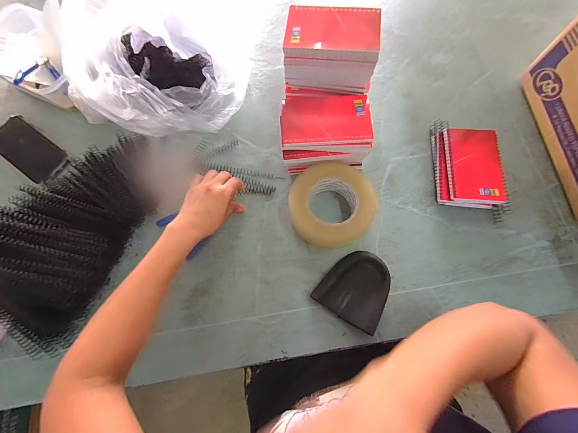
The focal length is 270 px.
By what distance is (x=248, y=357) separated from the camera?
41.0 centimetres

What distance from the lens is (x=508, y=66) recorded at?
1.743ft

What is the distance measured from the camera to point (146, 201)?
18.55 inches

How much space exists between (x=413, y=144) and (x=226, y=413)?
24.62 inches

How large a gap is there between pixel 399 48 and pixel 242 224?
478 mm

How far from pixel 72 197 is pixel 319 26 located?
0.463m

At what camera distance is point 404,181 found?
0.474 meters

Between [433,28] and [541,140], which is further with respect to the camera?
[433,28]

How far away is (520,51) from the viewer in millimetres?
538

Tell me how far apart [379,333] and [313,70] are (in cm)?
40.6

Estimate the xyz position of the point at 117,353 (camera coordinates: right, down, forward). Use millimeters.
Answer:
(-186, 149, 295)

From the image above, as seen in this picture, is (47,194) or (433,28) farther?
(433,28)

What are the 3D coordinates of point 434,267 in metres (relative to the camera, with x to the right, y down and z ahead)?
(0.232, 0.081, 0.432)

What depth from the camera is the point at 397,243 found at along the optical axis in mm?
440

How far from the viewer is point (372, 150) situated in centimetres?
49.7

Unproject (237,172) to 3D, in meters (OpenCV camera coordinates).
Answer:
(-0.092, -0.080, 0.487)

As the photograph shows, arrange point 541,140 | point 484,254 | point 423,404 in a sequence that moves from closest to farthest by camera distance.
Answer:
point 423,404 → point 484,254 → point 541,140

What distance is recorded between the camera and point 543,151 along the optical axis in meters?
0.475

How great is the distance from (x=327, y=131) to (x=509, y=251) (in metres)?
0.346

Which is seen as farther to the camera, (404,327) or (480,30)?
(480,30)

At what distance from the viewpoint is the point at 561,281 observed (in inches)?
16.47

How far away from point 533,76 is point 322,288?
0.536m

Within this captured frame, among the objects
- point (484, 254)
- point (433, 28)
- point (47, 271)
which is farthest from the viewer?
point (433, 28)
